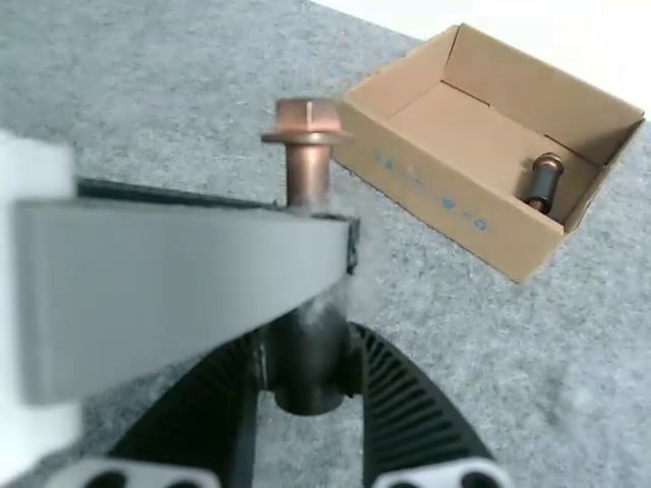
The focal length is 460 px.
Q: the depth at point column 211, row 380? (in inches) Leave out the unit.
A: 3.8
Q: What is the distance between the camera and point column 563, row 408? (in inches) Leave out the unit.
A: 9.1
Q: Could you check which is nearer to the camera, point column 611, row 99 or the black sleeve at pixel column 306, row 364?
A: black sleeve at pixel column 306, row 364
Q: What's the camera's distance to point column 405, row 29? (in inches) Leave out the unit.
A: 17.6
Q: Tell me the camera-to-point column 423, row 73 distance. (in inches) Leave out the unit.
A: 14.2
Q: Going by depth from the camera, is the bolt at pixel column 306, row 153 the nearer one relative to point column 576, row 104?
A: yes
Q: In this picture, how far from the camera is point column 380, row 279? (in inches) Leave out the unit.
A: 10.4
